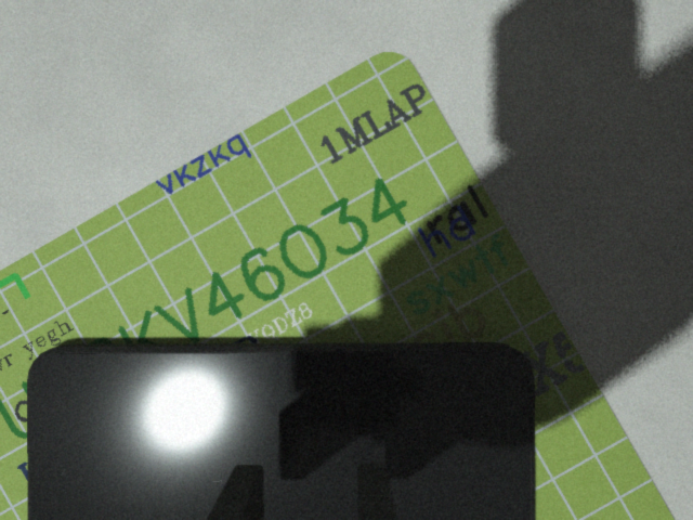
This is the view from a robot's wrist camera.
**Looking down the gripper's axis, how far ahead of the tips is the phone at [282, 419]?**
24 mm

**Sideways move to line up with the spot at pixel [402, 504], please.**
Right by 26 mm

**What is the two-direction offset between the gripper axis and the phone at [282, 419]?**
Left by 10 mm, up by 14 mm

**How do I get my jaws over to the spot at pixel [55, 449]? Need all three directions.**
Left by 80 mm, up by 5 mm, forward by 25 mm

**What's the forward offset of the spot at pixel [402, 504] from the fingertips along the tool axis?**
24 mm

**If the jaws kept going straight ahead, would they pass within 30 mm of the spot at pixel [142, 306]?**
No

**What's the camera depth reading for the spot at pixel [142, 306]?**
171 mm

